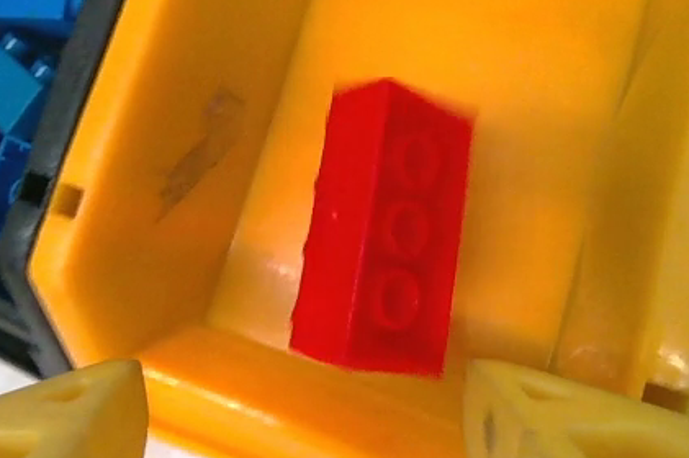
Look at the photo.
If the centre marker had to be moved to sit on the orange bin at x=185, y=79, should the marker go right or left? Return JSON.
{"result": "left"}
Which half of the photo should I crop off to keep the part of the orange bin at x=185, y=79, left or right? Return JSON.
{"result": "right"}
